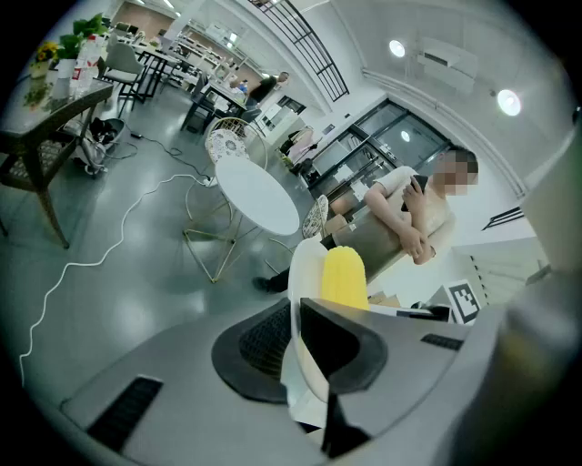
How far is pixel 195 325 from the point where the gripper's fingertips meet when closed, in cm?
86.4

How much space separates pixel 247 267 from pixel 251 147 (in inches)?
129.64

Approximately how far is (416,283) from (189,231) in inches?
155.84

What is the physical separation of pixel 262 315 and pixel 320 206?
3.503ft

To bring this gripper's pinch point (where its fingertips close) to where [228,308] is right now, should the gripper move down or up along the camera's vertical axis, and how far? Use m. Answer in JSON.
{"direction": "down", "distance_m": 0.443}

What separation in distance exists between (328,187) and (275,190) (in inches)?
152.32

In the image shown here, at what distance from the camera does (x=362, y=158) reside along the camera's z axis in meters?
3.736

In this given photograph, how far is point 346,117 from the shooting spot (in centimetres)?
374.5

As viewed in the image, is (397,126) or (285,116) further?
(285,116)

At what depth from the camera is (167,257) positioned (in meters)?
0.667

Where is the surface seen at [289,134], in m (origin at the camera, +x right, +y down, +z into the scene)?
(-0.119, -3.650, 4.475)

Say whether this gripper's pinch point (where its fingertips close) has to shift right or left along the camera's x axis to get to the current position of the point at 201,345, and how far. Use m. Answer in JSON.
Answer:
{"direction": "left", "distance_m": 0.505}

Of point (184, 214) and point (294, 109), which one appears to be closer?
point (184, 214)

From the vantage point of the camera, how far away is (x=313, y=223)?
1.108 m

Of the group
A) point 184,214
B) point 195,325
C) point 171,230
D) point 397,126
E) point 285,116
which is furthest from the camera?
point 285,116

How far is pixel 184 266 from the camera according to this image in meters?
0.722

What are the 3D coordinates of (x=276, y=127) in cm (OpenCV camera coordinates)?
(-61.9, -408.1, 459.3)

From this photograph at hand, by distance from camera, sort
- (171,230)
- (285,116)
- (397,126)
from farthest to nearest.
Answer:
(285,116), (397,126), (171,230)

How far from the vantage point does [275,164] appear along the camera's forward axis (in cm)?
367.4

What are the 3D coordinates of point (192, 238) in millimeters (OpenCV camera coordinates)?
(-718, 37, 860)

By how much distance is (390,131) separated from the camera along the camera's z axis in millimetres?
3237

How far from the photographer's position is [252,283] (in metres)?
1.050

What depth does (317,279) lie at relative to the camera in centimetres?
13.5

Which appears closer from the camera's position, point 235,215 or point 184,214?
point 184,214

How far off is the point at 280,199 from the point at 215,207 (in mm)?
783

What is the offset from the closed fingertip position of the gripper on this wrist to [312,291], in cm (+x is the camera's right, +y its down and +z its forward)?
(1.0, 0.2, 1.4)

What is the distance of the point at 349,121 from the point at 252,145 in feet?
11.059
